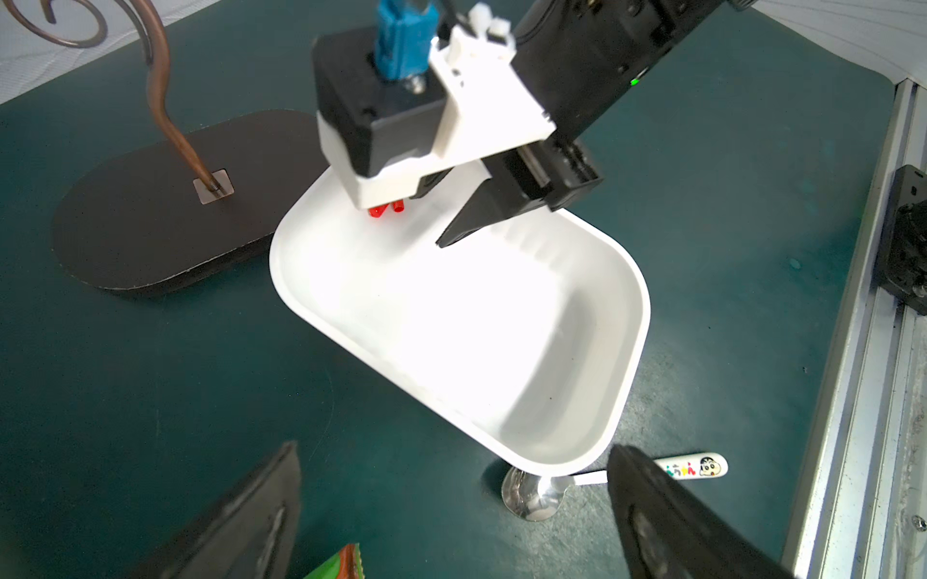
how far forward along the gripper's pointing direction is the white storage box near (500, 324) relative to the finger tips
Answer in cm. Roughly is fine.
The gripper's remaining advance to be level with the white storage box near (500, 324) is 16 cm.
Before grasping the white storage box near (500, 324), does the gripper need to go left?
No.
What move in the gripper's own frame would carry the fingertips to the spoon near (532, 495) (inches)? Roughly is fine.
Measured from the fingertips in the tool frame, the spoon near (532, 495) lies 2 in to the right, 5 in down and 3 in forward.
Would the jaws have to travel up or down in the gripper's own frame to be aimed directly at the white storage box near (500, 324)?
To aim directly at the white storage box near (500, 324), the end effector must shift, in its own frame, down.
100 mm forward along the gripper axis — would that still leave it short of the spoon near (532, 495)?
No.
